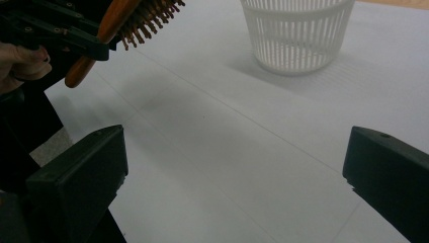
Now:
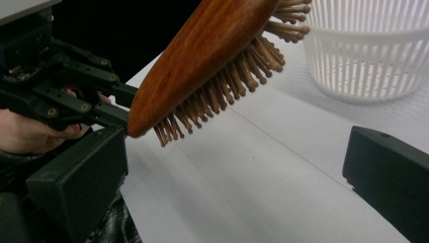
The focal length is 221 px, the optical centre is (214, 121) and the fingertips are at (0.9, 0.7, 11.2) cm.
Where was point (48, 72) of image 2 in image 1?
[18, 4]
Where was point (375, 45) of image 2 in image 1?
[299, 21]
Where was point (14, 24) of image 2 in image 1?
out of view
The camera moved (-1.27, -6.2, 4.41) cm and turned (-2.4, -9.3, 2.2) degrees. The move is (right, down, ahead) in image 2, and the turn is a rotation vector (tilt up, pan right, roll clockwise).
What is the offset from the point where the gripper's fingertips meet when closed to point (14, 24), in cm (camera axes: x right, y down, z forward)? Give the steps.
In image 1: out of view, so can't triangulate
Estimated depth ≈ 16.6 cm
Right of the camera = (x - centre x) × depth / focal length = (14 - 214) × 16.6 / 221 = -15.0 cm
Down from the camera = (y - centre y) × depth / focal length = (24 - 121) × 16.6 / 221 = -7.3 cm
Offset = (right, down, depth) - fingertips = (-15.0, -7.3, 16.6) - (0.9, 0.7, 11.2) = (-15.9, -8.0, 5.4) cm
Between the fingers? no
